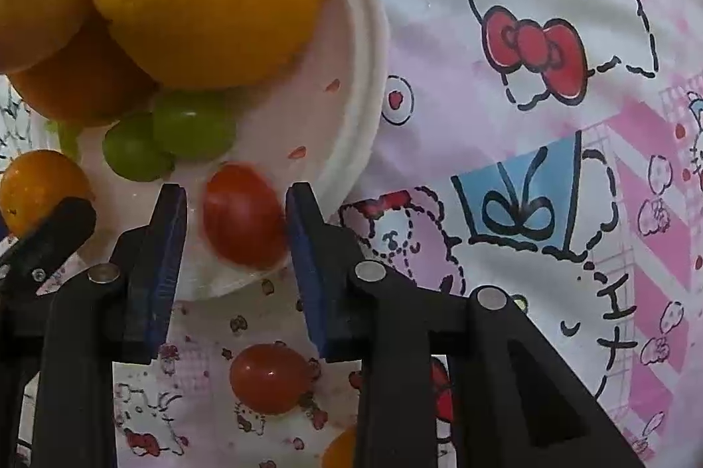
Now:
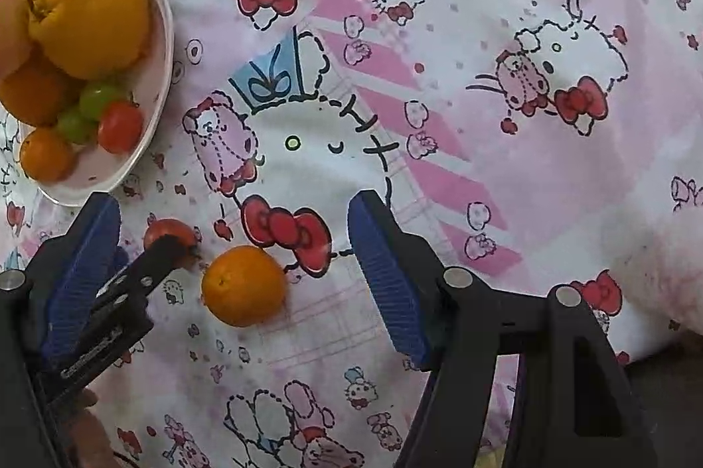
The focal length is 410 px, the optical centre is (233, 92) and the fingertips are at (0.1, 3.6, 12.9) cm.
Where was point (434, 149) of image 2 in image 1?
[662, 359]
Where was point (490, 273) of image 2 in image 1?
out of view
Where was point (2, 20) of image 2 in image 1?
out of view
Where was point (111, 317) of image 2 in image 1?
out of view
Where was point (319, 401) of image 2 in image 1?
out of view
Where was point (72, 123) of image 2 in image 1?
[128, 148]
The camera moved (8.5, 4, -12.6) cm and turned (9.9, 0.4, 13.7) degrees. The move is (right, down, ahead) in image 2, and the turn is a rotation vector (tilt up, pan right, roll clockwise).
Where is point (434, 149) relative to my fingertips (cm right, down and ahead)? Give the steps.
Same point in image 1: (662, 359)
Lens distortion: too large to triangulate
Depth ≈ 16.8 cm
Right of the camera ≈ 9.1 cm
Down from the camera ≈ 2.6 cm
From the fingertips = (right, down, depth) - fingertips = (9.1, 2.6, 16.8) - (0.1, 3.6, 12.9) = (9.0, -1.0, 3.9) cm
Would closing now pinch that exact spot? no
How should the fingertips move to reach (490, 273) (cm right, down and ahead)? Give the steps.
Same point in image 1: out of view, so can't triangulate
Depth ≈ 14.3 cm
Right of the camera ≈ 11.5 cm
Down from the camera ≈ 8.1 cm
From the fingertips = (right, down, depth) - fingertips = (11.5, 8.1, 14.3) - (0.1, 3.6, 12.9) = (11.4, 4.5, 1.4) cm
Would closing now pinch that exact spot? no
